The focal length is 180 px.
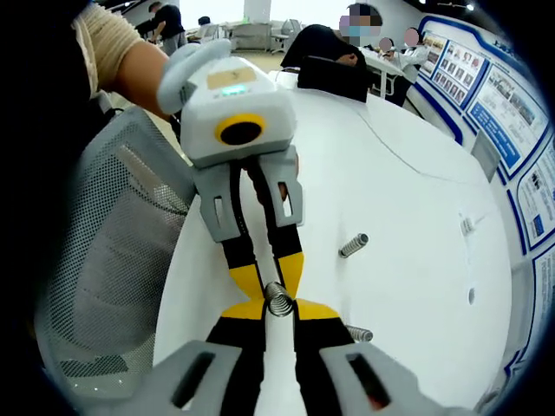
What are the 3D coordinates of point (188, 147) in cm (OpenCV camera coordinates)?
(-5.5, -4.0, 9.4)

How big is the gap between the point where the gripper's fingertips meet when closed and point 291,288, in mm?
13

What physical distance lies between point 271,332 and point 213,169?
7.18 inches

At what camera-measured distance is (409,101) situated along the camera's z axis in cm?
234.9

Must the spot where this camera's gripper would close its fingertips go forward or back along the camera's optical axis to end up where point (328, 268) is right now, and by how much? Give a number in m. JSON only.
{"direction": "forward", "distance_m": 0.097}

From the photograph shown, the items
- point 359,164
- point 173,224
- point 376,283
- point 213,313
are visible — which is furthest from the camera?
point 359,164

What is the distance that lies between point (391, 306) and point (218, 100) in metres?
0.293

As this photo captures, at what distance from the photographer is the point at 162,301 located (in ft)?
0.590

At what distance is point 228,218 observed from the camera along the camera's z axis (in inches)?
5.13

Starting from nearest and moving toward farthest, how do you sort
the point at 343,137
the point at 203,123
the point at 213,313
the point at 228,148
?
the point at 203,123 → the point at 228,148 → the point at 213,313 → the point at 343,137

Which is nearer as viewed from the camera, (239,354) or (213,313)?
(239,354)

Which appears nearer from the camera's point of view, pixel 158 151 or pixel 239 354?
pixel 239 354

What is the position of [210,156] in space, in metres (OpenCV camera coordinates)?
(-0.047, -0.039, 0.111)

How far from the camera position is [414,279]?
0.221m

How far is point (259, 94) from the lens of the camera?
0.237 ft

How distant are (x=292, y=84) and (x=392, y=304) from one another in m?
0.600

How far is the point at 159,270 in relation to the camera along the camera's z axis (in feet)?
0.716

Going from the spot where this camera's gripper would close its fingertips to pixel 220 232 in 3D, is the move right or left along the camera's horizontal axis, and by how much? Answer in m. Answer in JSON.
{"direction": "left", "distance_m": 0.048}

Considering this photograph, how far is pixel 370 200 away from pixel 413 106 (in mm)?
3635

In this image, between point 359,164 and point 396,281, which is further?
point 359,164

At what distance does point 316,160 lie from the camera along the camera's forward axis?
1.002 feet

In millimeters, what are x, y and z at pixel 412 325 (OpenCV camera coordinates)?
(201, 170, 186)

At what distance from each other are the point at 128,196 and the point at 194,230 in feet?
0.348

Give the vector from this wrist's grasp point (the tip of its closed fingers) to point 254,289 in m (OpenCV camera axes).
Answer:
(-0.024, -0.003, 0.007)

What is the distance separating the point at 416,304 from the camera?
20.2 cm

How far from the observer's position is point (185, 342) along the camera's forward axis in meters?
0.159
